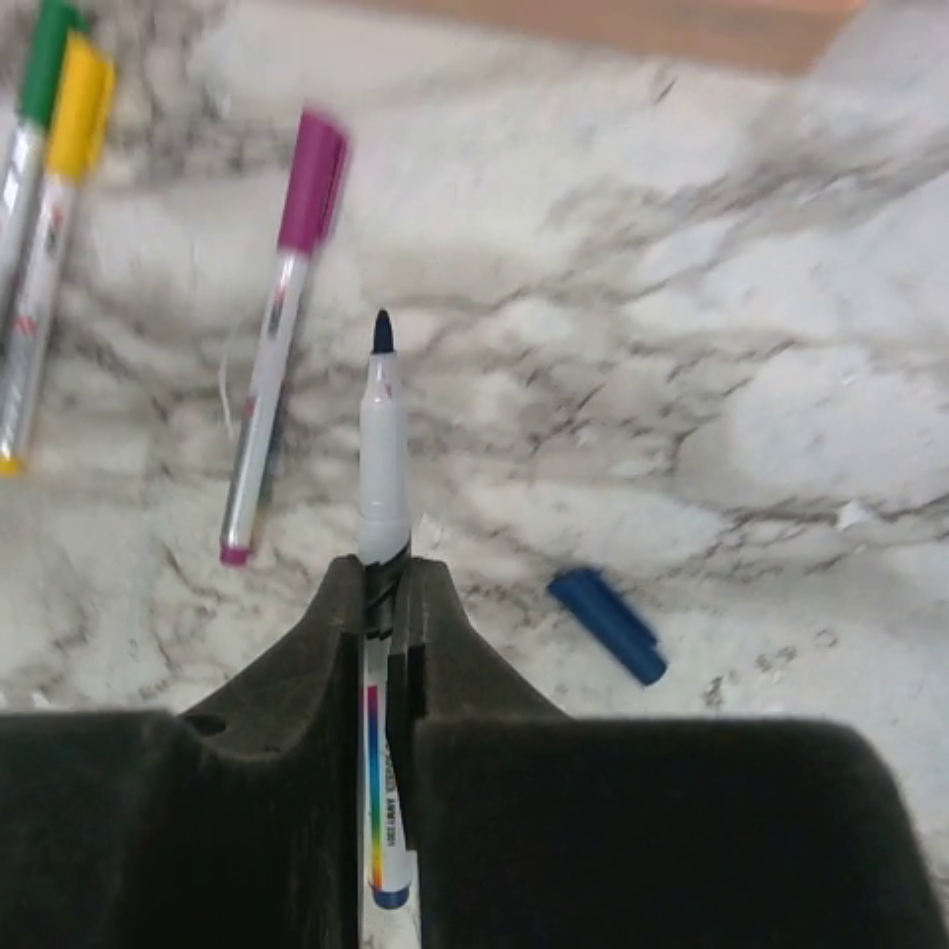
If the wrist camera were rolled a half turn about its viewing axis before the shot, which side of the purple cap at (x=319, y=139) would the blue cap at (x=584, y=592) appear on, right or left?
Left
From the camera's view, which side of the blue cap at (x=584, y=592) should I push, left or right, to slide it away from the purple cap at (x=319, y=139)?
Left
